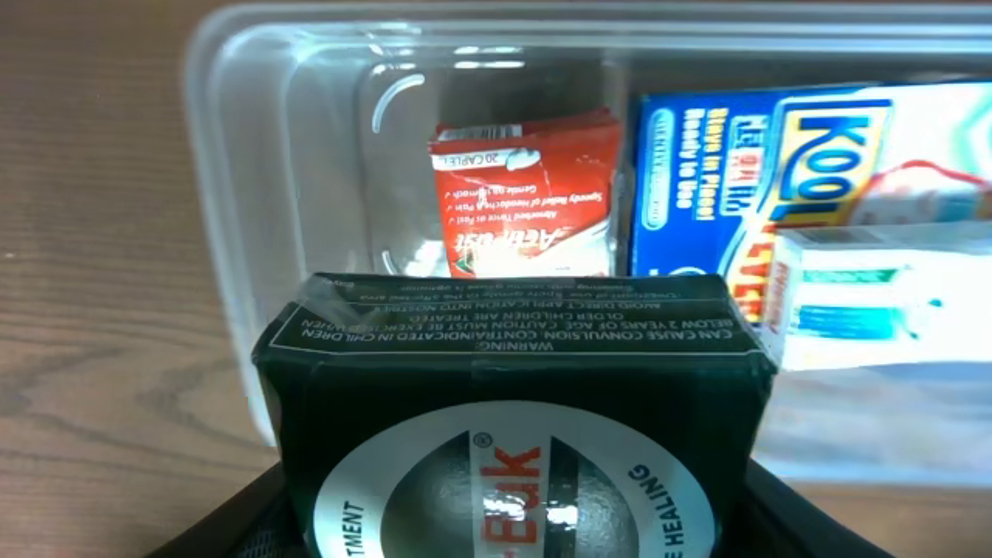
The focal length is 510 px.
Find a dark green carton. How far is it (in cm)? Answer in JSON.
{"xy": [518, 416], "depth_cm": 6.0}
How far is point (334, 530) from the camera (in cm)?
6.9
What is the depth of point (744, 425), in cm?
6.1
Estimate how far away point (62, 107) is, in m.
0.214
